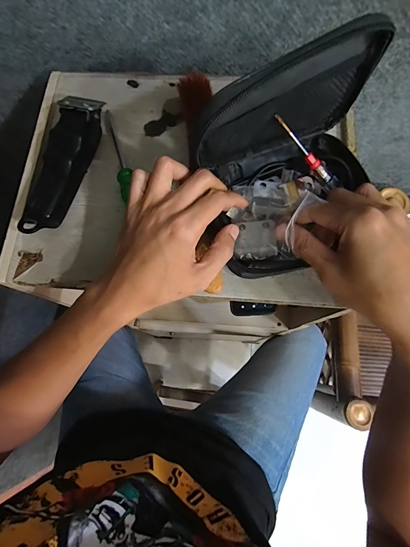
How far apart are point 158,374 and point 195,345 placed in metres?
0.18

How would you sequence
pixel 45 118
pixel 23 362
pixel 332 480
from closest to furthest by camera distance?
pixel 23 362 < pixel 45 118 < pixel 332 480

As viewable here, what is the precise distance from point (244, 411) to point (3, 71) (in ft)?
2.33

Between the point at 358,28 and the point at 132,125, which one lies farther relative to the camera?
the point at 132,125

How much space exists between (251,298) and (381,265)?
5.27 inches

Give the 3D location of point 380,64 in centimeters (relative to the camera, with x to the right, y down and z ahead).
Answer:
(24.6, -29.3, 41.6)

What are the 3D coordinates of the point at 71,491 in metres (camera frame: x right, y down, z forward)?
(-0.143, 0.233, 0.317)

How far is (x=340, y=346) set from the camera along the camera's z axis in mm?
765

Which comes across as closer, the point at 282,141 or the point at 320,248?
the point at 320,248

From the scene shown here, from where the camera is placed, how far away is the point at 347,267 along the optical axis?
238 millimetres

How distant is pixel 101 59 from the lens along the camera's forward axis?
0.43 meters

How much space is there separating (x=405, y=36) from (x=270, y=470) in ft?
2.28

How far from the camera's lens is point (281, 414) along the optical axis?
1.916 feet

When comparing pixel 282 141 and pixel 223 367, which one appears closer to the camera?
pixel 282 141

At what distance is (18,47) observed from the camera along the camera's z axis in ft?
1.35

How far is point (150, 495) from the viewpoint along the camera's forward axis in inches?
13.40

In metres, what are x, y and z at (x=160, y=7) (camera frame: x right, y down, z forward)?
(-0.054, -0.325, 0.362)

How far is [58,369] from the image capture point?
295 mm

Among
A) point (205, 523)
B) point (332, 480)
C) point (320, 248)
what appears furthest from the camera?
point (332, 480)

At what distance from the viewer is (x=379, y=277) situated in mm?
221

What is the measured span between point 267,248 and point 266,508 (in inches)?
18.82

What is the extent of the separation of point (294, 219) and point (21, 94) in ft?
1.69

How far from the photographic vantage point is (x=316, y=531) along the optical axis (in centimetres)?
73.5
